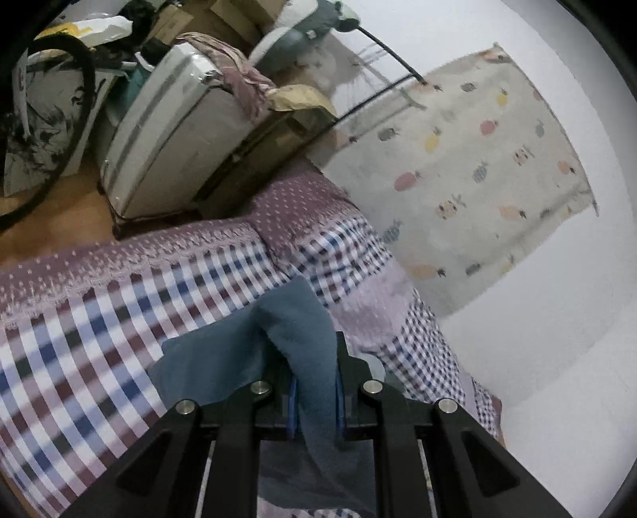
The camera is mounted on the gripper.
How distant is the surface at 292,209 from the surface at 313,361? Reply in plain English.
About 71.1 cm apart.

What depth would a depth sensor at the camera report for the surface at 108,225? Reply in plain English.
Looks like 71.7 cm.

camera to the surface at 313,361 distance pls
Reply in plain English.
About 9.4 cm.

